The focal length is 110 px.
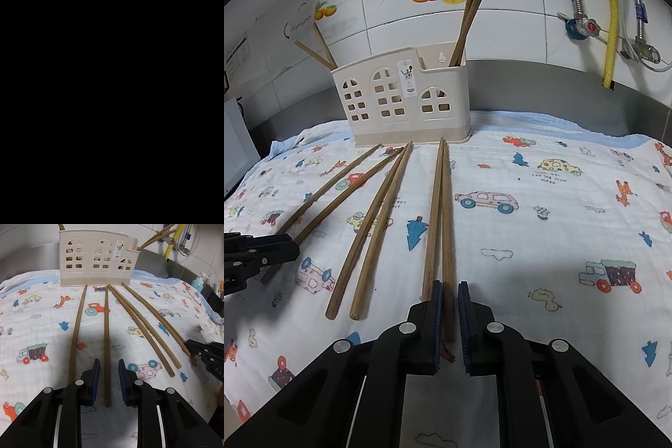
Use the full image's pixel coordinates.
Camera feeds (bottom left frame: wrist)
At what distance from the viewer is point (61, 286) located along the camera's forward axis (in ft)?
0.720

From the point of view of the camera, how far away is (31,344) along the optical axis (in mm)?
121

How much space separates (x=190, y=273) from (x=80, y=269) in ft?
1.932

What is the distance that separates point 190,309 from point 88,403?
39.1 centimetres

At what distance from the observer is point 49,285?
0.215m

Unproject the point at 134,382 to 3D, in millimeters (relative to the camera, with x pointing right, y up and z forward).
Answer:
(18, -37, 77)

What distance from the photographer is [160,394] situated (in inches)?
2.72

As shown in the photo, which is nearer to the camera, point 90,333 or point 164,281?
point 90,333

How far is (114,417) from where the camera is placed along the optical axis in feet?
0.301

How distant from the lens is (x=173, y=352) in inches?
6.31

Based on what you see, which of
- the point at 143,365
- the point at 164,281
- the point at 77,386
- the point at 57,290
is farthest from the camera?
the point at 164,281

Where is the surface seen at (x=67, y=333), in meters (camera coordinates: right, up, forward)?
(-0.064, 0.004, 0.146)

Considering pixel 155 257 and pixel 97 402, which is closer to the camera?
pixel 97 402

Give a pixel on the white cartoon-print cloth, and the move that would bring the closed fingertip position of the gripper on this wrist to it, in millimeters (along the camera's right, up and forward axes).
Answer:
[21,327], offset (-150, 49, 1)

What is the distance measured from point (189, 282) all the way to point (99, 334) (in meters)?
0.612

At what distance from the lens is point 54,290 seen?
20.7 cm

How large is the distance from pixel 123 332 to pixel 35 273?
310mm

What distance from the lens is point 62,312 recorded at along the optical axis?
0.168 metres
